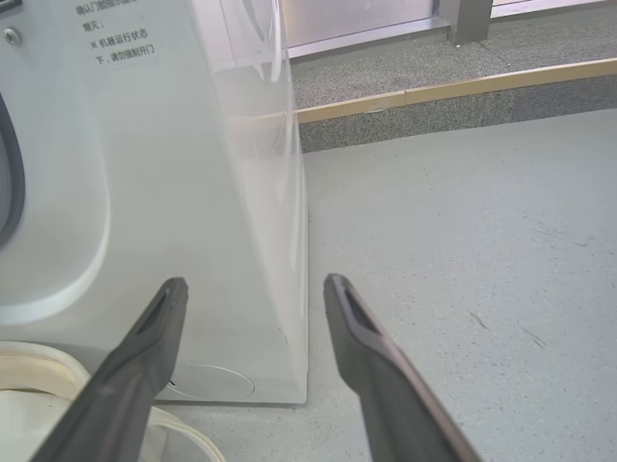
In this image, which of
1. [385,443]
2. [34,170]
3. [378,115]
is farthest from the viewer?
[378,115]

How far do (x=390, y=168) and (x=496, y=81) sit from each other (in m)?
0.305

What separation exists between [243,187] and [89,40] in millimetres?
105

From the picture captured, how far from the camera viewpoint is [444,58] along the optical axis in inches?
36.40

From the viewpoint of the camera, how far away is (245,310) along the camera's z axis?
0.927 feet

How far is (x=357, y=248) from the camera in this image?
655 mm

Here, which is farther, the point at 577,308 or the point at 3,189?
the point at 577,308

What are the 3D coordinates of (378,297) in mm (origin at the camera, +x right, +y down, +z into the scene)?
(108, 107, 570)

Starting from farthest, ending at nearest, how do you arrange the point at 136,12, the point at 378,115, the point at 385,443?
the point at 378,115, the point at 136,12, the point at 385,443

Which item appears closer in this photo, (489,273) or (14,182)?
(14,182)

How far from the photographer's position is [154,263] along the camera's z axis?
0.242 meters

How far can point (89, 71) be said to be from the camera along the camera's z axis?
14.9 centimetres

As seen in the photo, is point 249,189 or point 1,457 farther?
point 1,457

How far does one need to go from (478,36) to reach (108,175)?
42.50 inches

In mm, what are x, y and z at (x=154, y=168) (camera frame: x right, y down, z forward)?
(-87, -36, 186)

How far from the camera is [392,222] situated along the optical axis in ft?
2.280

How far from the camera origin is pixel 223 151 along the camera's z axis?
18.3 cm

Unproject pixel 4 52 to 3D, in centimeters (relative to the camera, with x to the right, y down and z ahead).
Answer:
(-15.8, -9.5, 15.5)

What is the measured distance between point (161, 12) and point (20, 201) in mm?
193

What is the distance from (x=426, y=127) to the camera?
90.3 centimetres

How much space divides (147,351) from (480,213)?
708mm

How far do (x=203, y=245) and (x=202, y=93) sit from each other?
105 mm

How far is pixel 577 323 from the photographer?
506 mm
